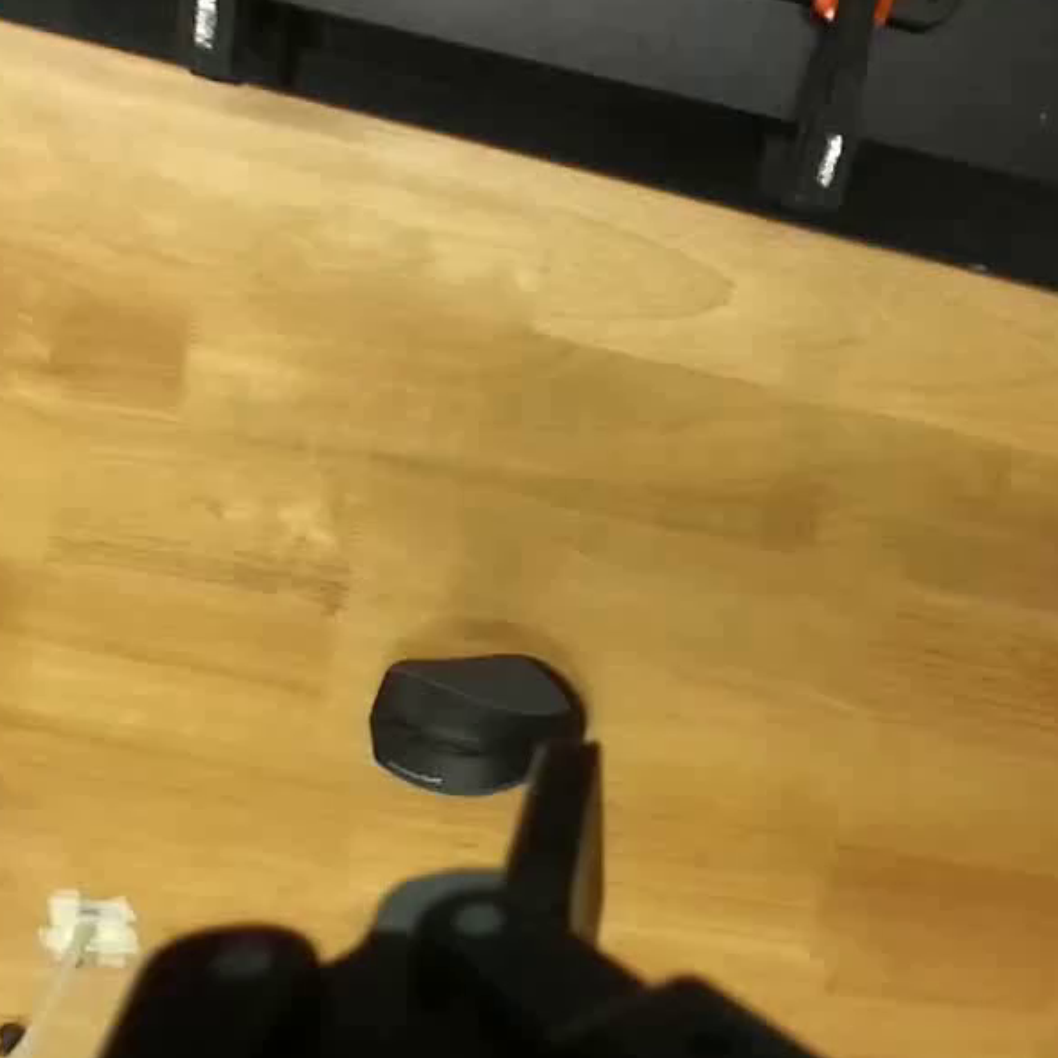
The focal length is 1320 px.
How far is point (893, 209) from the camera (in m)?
1.34
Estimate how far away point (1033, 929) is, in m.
0.75
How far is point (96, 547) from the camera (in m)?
0.61
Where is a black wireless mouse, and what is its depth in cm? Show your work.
Pixel: (466, 715)
Edges: (369, 725), (583, 725)
Size in the image = 583 - 369 = 214 px
Physical size ≈ 10.4 cm
Depth = focal length · physical size / size in the image = 1320 · 10.4 / 214 = 64.1 cm
